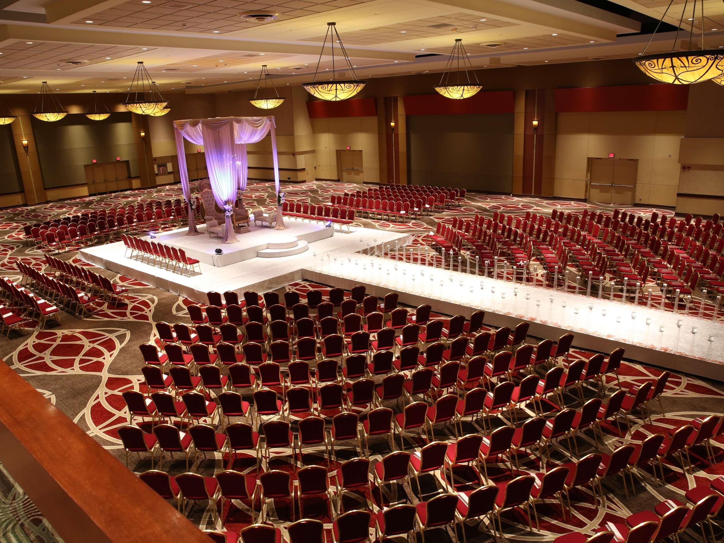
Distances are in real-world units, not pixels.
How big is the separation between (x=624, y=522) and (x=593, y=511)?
289 mm

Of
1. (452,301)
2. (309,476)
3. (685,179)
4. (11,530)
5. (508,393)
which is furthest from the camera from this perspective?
(685,179)

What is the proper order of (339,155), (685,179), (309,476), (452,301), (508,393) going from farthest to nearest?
(339,155)
(685,179)
(452,301)
(508,393)
(309,476)

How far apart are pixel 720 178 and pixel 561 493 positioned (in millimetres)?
17189

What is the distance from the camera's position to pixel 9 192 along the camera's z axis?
27.7 m

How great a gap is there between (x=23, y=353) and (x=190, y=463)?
17.7 ft

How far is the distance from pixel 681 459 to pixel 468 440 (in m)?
2.34

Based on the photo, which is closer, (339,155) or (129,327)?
(129,327)

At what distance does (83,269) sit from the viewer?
13.2 metres

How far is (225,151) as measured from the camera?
15.3 metres

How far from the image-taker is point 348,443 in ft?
22.8

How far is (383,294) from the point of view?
11.9m

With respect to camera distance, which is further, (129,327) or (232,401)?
(129,327)

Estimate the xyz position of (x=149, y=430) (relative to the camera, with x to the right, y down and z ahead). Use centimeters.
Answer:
(-267, 200, 698)

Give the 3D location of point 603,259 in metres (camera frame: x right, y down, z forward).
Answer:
(5.20, -0.25, 11.83)

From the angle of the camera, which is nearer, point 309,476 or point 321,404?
point 309,476

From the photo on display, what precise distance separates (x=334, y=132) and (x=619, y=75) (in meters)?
15.5

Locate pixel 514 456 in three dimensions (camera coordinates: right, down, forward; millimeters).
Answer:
(1796, 2170, 6464)

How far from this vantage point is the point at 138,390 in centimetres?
852

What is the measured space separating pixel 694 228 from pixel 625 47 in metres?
6.06

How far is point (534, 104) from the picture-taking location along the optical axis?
23.2 metres

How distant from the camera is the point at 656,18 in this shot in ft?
42.8

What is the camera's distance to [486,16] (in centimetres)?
1047
